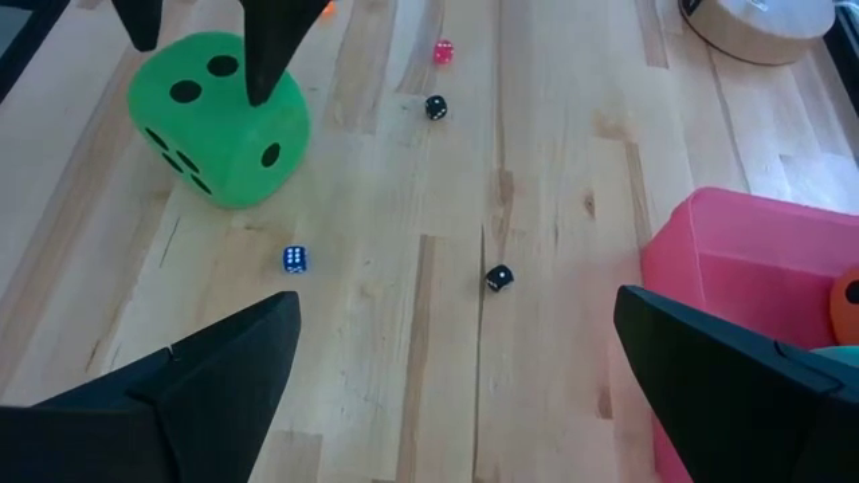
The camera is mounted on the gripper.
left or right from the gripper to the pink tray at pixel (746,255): right
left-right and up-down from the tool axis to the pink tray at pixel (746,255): right by 9.0 inches, down by 2.7 inches
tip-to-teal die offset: left by 4.8 inches, up by 0.7 inches, forward by 6.0 inches
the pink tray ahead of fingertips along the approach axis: 8.0 inches
